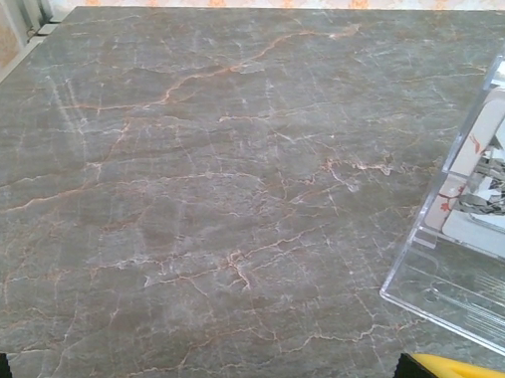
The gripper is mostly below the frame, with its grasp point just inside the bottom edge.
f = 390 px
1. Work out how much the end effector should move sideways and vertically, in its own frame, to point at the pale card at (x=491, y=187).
You'd move 0.111m right and 0.021m up.
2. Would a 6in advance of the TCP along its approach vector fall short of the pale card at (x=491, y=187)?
No
